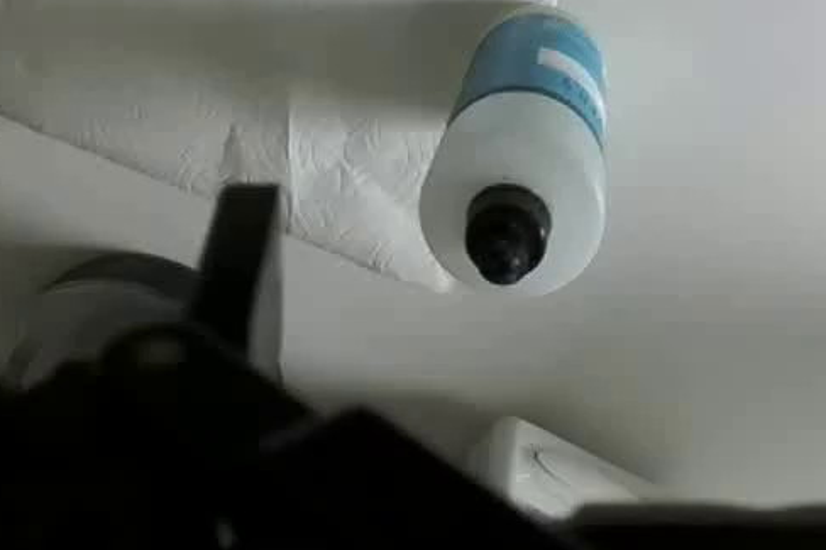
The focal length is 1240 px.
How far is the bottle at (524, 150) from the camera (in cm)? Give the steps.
Actual size ≈ 5.8 cm
Edge pixels: (437, 150), (601, 150)
Apparent size = 601 − 437 = 164 px
Depth = focal length × actual size / apparent size = 1240 × 5.8 / 164 = 43.9 cm
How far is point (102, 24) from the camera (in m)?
0.591
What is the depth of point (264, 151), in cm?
60.8
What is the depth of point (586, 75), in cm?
51.1
